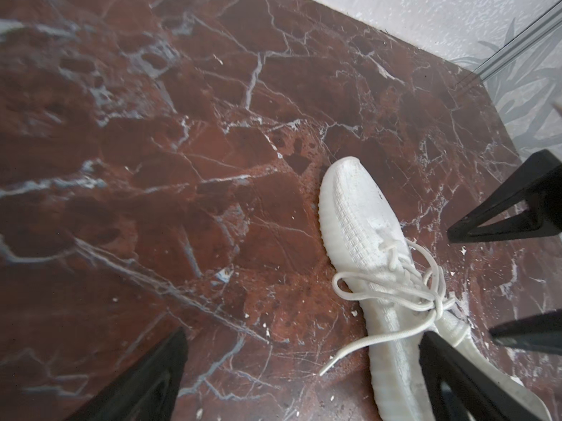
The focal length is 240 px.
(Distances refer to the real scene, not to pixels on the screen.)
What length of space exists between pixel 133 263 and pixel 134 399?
0.363ft

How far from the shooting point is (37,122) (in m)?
0.173

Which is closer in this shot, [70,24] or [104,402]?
[104,402]

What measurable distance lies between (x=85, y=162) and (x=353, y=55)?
368mm

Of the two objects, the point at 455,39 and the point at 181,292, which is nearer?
the point at 181,292

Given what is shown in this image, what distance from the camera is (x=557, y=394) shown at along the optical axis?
30.3 centimetres

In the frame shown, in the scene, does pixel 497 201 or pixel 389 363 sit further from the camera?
pixel 389 363

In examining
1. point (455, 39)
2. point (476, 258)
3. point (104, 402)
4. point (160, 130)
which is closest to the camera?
point (104, 402)

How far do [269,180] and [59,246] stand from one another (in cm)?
14.9

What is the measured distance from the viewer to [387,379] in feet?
0.599

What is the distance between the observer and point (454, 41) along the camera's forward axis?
1.788ft

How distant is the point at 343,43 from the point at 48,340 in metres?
0.441

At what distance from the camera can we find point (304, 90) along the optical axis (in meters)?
0.291

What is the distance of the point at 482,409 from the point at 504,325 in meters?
0.103

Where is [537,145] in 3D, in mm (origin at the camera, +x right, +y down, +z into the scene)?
(665, -159, 563)

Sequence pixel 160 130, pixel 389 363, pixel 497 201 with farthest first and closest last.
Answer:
pixel 160 130
pixel 389 363
pixel 497 201

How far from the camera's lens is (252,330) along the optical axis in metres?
0.182

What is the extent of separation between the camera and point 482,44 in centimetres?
57.1

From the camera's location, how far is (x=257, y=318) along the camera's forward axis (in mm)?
186

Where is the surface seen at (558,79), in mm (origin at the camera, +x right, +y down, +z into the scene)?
(674, -298, 522)

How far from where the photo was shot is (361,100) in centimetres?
33.4

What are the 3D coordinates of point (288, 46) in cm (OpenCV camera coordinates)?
(1.1, -19.6, 30.6)

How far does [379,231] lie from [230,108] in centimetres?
18.5
